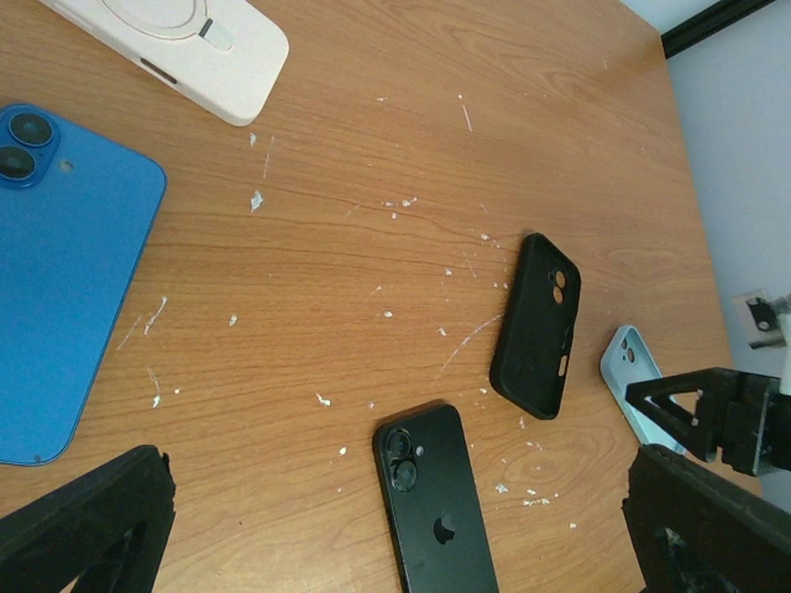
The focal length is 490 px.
Hey, is the light blue case at 622,367 off to the right of your fingertips? Return a boolean.

True

If we want the gripper farther from the black phone case at 528,370, do we nudge it right or left?

Left.

